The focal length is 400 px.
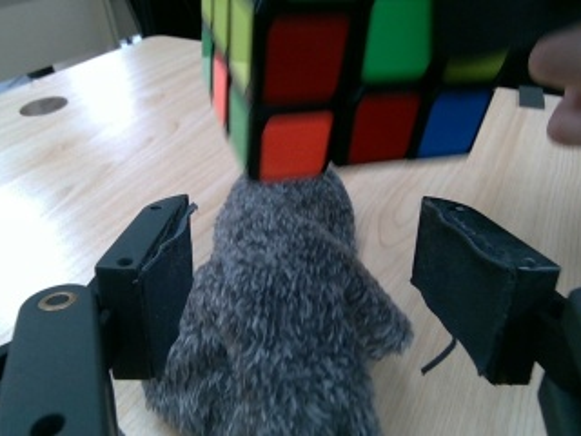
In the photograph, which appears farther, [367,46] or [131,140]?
[131,140]

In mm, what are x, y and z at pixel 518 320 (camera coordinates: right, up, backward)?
(42, -19, -76)

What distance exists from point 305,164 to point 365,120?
1.6 centimetres

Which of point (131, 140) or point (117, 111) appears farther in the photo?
point (117, 111)

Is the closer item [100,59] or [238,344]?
[238,344]

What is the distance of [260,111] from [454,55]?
0.04 meters

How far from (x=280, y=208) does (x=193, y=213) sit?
9.1cm

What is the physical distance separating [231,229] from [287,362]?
0.239ft

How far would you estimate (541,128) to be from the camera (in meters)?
0.34

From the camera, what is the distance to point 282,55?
2.90 inches

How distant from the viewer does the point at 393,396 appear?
0.549 feet

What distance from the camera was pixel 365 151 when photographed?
93mm

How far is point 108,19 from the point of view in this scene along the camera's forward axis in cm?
167.2

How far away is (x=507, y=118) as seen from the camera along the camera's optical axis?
1.176 feet

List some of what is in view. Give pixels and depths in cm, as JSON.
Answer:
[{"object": "soft glove", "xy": [280, 318], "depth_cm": 14.6}]

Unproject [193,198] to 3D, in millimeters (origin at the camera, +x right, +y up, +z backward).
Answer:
(-69, 13, -274)

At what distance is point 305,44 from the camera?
0.07 meters

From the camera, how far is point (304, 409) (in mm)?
121
